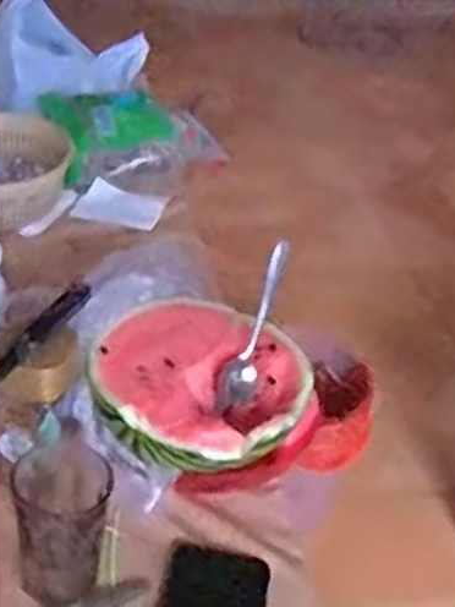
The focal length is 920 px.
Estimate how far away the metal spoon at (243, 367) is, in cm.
78.1
